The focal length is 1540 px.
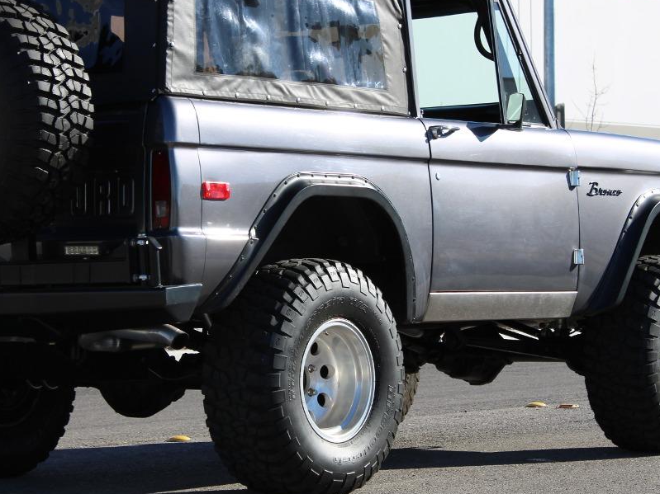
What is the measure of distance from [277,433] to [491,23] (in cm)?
291

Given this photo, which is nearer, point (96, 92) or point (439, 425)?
point (96, 92)

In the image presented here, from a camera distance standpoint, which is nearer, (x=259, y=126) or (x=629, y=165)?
(x=259, y=126)

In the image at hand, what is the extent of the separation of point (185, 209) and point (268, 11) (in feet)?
3.85

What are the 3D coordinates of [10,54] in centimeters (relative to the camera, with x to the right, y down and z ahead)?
(-124, -75, 593)

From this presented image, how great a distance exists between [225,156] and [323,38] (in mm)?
1033

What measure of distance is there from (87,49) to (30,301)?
3.79ft

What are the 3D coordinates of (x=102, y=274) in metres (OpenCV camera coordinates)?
(-0.91, 0.11, 6.13)

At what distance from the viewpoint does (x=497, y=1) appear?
27.0 feet

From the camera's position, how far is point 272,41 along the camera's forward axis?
6813mm

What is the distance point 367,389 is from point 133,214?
55.8 inches

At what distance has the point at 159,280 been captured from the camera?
19.9ft

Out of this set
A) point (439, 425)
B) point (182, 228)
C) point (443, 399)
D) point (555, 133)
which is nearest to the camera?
point (182, 228)

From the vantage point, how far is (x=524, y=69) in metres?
8.28

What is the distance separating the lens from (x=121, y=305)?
6.04 metres

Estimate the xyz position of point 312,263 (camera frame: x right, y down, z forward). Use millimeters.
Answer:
(-76, 72, 6679)

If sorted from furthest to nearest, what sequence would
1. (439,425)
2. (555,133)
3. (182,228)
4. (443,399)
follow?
1. (443,399)
2. (439,425)
3. (555,133)
4. (182,228)

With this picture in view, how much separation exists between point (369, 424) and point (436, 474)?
894 mm

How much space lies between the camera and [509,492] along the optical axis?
6.99 meters

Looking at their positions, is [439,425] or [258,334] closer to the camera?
[258,334]

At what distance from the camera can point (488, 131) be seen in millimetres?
7729

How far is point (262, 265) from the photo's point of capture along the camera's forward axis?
6.73 metres

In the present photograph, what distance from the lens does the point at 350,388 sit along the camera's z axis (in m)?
6.89
